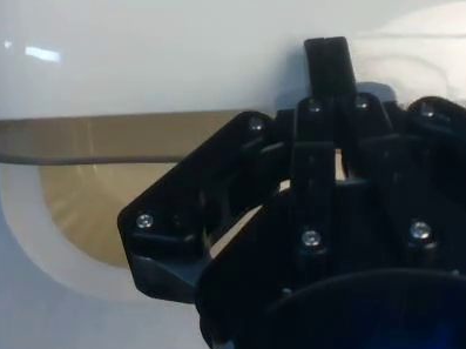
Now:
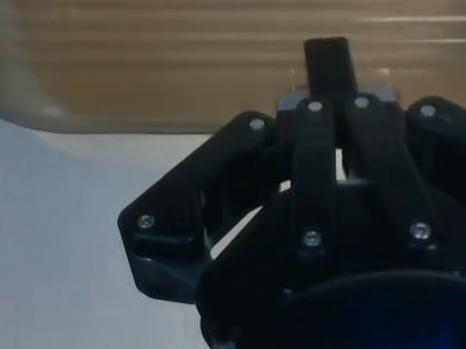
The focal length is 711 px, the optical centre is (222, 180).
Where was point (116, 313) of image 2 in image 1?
out of view
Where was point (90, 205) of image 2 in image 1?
out of view
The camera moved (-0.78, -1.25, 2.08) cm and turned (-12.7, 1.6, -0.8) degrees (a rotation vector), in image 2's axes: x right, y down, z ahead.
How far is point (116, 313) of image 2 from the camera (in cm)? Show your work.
Same point in image 1: out of view, so can't triangulate
Estimated depth ≈ 60.6 cm
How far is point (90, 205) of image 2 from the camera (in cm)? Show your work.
Same point in image 1: out of view, so can't triangulate
Estimated depth ≈ 56.7 cm
